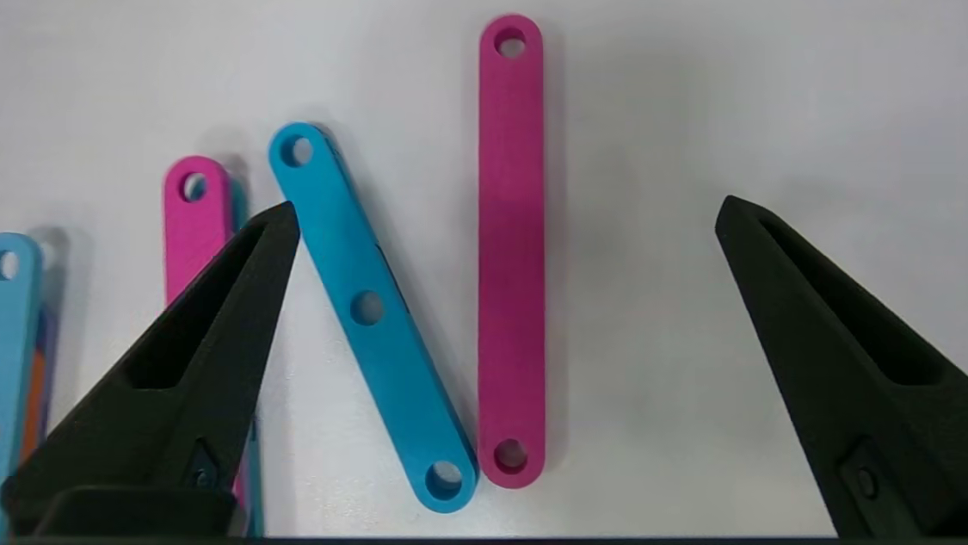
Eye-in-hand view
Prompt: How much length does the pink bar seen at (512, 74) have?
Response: 12.8cm

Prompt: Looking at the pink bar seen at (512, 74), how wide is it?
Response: 1.7cm

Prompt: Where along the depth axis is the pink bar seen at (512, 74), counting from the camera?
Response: 15.5cm

